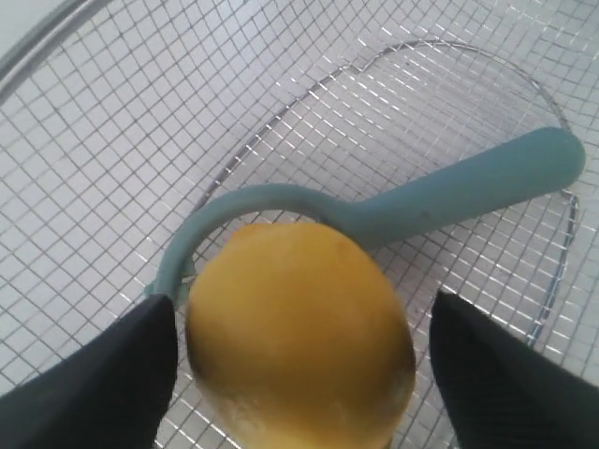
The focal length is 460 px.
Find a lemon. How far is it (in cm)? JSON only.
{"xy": [300, 345], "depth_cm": 9.2}
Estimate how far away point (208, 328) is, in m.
0.100
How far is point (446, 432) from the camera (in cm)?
14.4
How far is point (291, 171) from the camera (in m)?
0.183
